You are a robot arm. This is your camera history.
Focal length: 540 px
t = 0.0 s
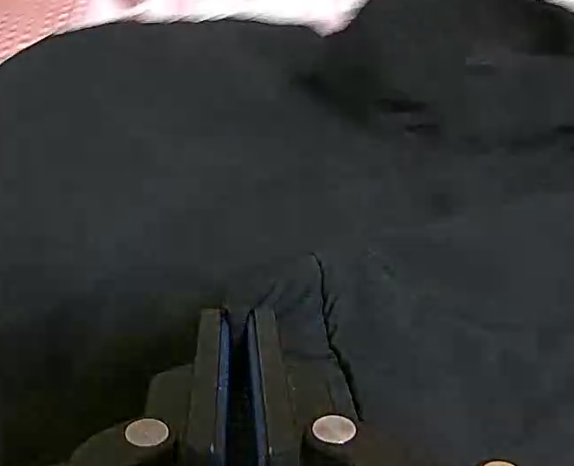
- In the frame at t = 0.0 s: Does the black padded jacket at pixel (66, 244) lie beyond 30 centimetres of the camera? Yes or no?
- No.
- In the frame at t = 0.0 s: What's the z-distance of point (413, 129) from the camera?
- 33 centimetres.
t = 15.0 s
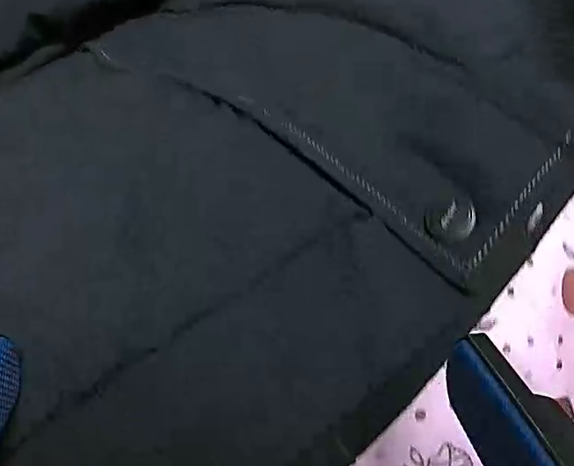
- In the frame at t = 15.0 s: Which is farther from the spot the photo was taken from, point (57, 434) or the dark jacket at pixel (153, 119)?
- The dark jacket at pixel (153, 119).
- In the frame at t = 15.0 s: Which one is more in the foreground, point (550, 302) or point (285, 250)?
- Point (285, 250).
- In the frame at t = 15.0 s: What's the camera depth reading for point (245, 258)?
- 13 centimetres.
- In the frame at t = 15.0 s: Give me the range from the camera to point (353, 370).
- 13 centimetres.
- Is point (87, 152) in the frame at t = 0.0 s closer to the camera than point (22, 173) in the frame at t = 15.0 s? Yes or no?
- No.
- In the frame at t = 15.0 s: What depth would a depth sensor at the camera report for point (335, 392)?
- 12 centimetres.
